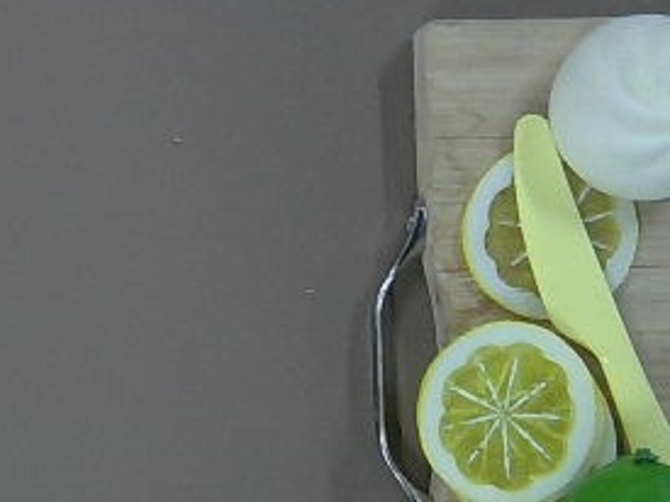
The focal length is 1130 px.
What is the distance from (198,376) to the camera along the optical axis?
386mm

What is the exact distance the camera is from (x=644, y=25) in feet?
1.22

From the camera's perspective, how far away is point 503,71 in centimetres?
39.3

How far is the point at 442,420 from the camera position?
0.37m

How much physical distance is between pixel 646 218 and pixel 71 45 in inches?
8.03

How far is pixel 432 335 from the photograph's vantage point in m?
0.40

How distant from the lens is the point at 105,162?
383 millimetres

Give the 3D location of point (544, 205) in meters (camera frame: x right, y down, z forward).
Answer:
(0.068, -0.015, 0.386)

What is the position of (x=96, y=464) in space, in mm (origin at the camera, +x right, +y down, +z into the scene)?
(-81, 73, 379)

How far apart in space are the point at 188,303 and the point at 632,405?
149 mm

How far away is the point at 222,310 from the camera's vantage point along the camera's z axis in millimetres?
389

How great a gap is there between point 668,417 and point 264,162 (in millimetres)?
160

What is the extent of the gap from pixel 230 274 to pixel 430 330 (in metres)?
0.07

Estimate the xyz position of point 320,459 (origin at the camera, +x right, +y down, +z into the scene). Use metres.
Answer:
(-0.005, 0.071, 0.393)

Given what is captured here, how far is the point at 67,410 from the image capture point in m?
0.38

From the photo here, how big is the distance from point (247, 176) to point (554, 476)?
0.458 ft

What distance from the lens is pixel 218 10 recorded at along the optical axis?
392mm

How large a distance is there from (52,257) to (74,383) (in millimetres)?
44

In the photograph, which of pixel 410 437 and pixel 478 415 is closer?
pixel 478 415
